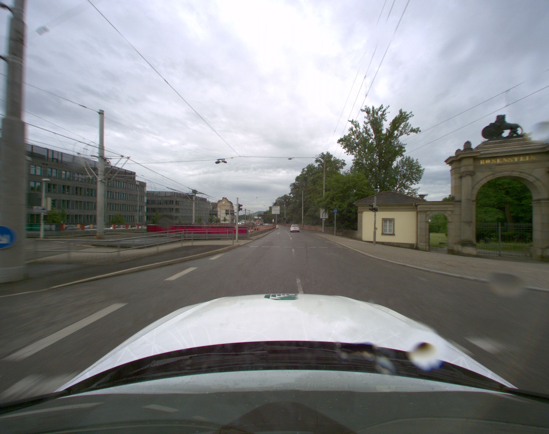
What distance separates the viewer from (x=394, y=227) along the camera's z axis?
840 inches

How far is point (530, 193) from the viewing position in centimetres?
1628

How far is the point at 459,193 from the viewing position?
17586mm

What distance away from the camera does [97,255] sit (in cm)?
975

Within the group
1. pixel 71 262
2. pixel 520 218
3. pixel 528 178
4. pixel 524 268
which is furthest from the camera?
pixel 520 218

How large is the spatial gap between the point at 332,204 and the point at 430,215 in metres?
12.5

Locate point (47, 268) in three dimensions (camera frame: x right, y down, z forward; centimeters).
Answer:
(-746, 168, 663)

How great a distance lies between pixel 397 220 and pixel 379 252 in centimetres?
1411

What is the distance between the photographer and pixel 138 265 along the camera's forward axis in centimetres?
636

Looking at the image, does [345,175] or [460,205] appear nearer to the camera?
[460,205]

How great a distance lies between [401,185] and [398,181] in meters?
1.50

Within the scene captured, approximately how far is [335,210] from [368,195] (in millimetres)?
5082

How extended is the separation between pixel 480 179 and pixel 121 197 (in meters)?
84.5

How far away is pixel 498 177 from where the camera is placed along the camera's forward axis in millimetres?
16542

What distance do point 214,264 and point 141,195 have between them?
84.4 meters

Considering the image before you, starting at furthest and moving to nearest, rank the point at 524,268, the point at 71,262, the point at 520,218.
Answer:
the point at 520,218 > the point at 71,262 > the point at 524,268

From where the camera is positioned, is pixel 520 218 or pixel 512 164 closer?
pixel 512 164

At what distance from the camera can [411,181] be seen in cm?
3494

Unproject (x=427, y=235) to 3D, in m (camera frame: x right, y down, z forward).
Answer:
(13.56, 1.78, 18.73)

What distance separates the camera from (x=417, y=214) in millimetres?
20365

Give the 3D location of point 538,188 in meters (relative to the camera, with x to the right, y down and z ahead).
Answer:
(19.67, -2.05, 15.56)

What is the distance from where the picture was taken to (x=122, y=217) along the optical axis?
67.6m
